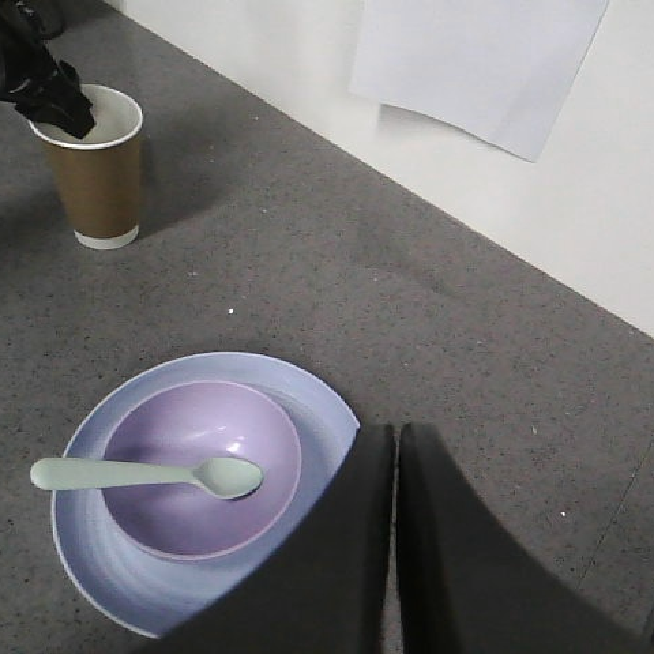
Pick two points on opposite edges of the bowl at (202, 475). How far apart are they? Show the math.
Real size ≈ 12.1 cm
Edges: (202, 382), (202, 557)
Apparent size = 557 − 382 = 175 px
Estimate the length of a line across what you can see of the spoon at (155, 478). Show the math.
Real size ≈ 15.8 cm
Edges: (32, 478), (262, 478)
Apparent size = 262 − 32 = 230 px
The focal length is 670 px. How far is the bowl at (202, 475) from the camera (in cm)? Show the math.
Distance = focal length × real size ÷ apparent size = 670 × 12.1 ÷ 175 = 46.3 cm
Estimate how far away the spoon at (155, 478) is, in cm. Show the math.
Distance = focal length × real size ÷ apparent size = 670 × 15.8 ÷ 230 = 46.0 cm
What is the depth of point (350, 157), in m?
0.793
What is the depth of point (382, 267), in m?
0.682
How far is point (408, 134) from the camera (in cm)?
73.0
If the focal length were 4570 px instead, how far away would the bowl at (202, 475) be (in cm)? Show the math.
Distance = focal length × real size ÷ apparent size = 4570 × 12.1 ÷ 175 = 316.0 cm
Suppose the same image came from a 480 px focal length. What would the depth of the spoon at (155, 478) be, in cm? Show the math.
Distance = focal length × real size ÷ apparent size = 480 × 15.8 ÷ 230 = 33.0 cm
